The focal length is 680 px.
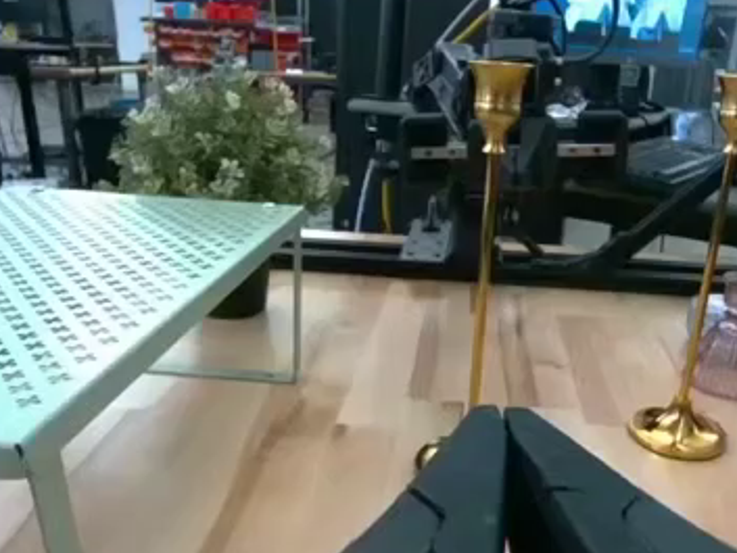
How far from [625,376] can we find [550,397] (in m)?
0.080

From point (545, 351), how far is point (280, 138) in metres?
0.296

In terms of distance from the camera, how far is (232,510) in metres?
0.387

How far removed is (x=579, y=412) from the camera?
48.0cm

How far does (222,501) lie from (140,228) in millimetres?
169

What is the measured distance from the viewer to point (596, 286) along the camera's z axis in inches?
28.69

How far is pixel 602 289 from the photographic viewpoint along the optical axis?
2.379 feet

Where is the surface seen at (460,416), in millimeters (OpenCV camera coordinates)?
(67, 101, 480)

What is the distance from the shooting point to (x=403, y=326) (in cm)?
61.9

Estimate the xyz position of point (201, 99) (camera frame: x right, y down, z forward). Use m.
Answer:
(-0.140, -0.150, 0.601)

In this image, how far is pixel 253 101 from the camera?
60.5cm

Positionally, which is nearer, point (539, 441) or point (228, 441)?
point (539, 441)

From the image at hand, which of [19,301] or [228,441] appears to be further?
[228,441]

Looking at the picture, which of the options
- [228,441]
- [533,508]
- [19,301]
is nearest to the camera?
[533,508]

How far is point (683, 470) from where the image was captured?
1.361 feet

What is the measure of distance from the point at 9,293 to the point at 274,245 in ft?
0.500

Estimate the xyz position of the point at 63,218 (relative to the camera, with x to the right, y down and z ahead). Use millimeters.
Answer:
(-188, -36, 446)

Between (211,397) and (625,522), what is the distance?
462 mm

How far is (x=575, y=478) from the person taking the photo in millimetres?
75

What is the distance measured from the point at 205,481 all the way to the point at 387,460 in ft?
0.365

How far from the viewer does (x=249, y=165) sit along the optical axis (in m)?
0.603

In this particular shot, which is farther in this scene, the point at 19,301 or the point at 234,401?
the point at 234,401

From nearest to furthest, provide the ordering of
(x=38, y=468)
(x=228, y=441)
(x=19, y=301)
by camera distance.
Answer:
(x=38, y=468) → (x=19, y=301) → (x=228, y=441)
